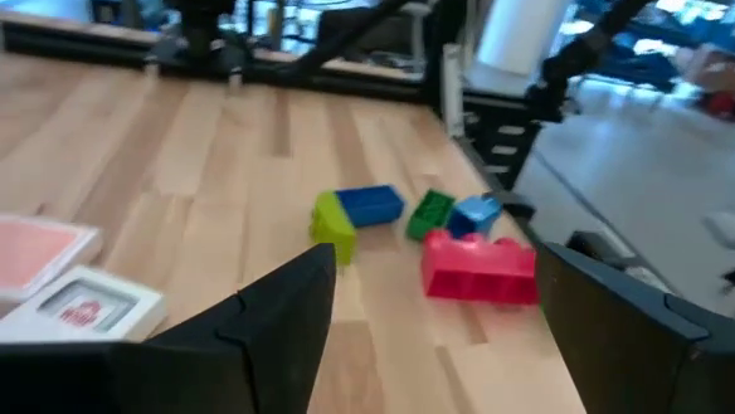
Query: Which way, up or down in the image, would the blue brick at x=373, y=204 have to slide to end up at the white card pack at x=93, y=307? Return JSON.
Result: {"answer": "down"}
Query: To get to the white card pack in this view, which way must the blue brick at x=373, y=204 slide, left or right? Return JSON.
Result: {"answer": "left"}
Query: In this wrist-camera image, is the white card pack closer to the camera than the blue brick at x=373, y=204 or farther from it? Return JSON.
Result: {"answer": "closer"}
